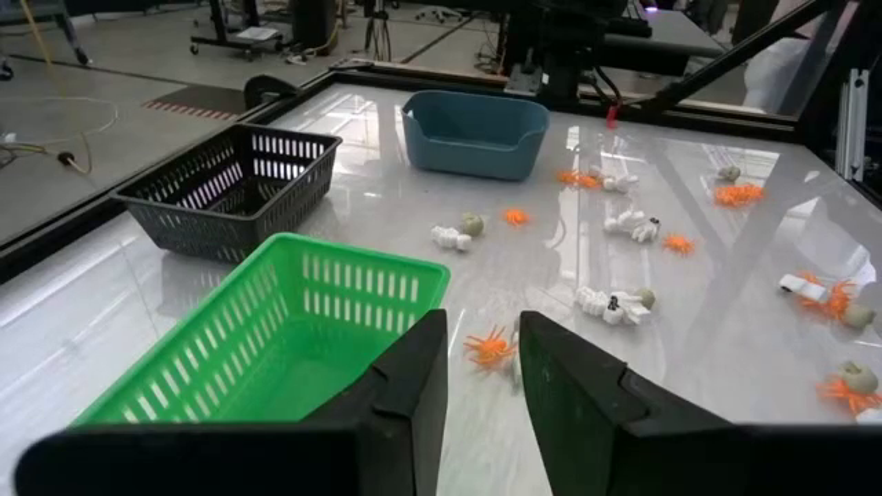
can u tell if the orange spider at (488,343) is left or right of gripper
Right
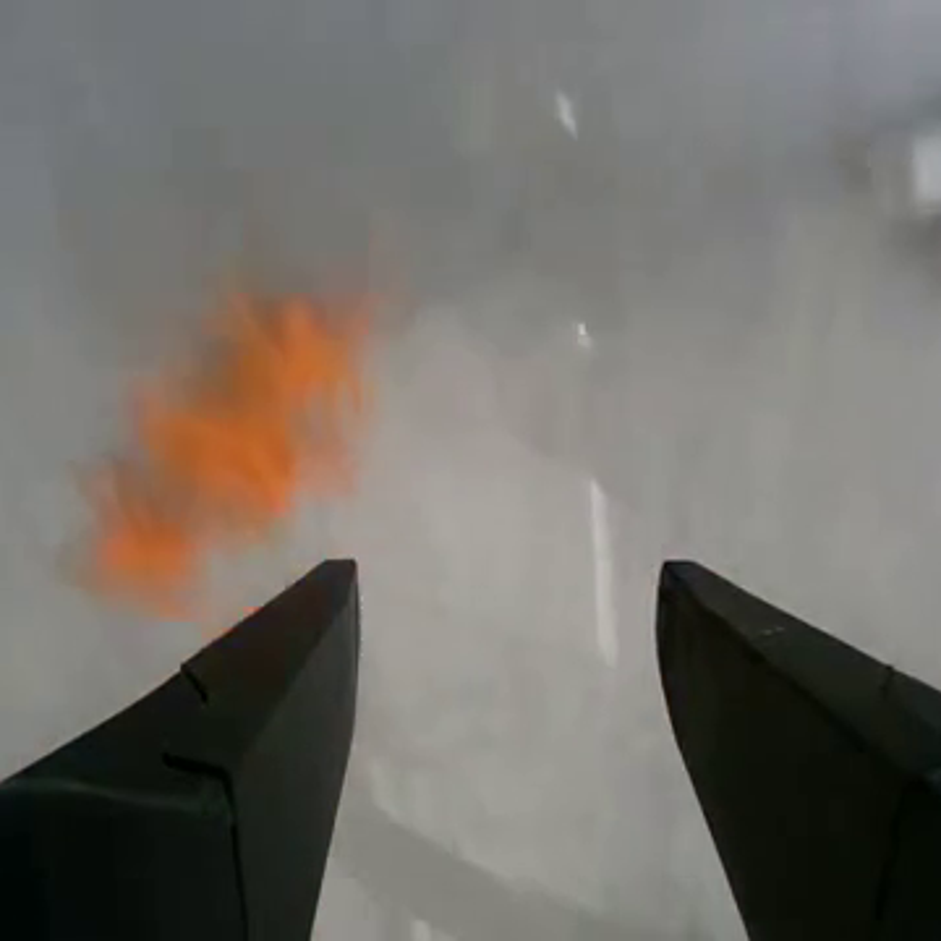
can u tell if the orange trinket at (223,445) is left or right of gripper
Left
